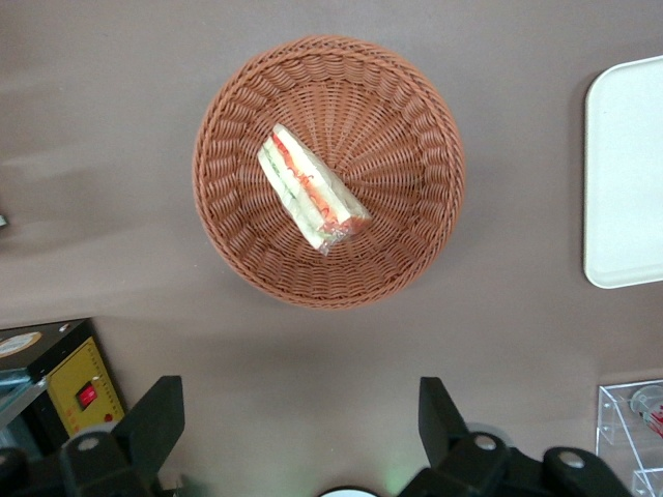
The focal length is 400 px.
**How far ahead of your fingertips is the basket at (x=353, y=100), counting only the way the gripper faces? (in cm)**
About 30.7 centimetres

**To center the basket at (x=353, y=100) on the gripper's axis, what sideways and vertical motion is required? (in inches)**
Right 1.4 inches, then up 6.7 inches

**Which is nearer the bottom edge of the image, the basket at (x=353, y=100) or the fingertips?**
The fingertips

